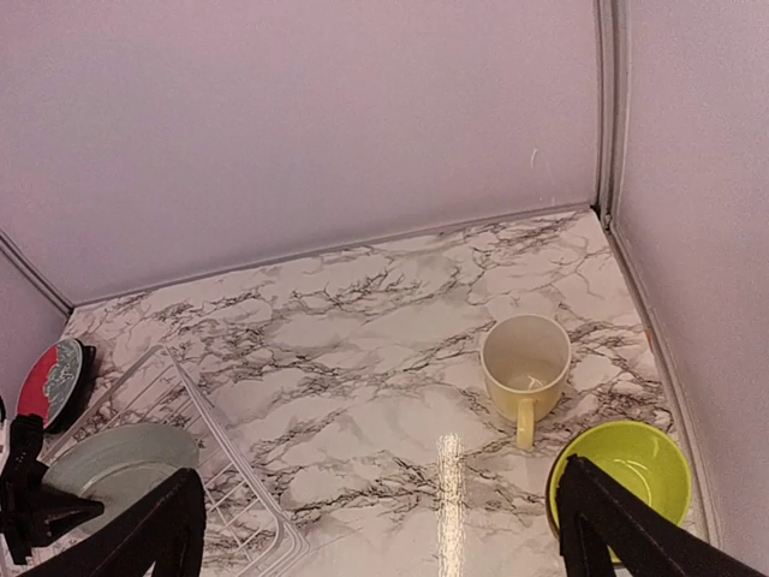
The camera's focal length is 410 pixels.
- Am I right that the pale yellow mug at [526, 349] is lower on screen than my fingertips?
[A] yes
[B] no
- B
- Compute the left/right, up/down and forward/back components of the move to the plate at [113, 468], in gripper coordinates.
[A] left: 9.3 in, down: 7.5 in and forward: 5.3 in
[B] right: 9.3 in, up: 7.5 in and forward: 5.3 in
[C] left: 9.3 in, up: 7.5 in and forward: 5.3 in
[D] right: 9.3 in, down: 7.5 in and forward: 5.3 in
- A
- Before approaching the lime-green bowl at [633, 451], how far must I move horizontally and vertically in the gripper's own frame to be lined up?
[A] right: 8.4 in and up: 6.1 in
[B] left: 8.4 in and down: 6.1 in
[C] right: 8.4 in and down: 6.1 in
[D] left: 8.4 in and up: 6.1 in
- C
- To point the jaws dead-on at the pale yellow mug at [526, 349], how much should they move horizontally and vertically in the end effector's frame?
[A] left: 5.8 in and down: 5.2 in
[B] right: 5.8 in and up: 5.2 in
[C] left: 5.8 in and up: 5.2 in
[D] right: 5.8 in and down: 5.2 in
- D
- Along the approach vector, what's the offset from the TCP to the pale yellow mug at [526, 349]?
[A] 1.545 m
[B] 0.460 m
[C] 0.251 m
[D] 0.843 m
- C
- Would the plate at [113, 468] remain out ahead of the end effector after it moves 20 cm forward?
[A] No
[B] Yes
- A
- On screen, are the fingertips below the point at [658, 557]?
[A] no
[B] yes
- A
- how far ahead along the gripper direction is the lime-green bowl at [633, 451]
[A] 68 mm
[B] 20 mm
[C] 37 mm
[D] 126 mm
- D
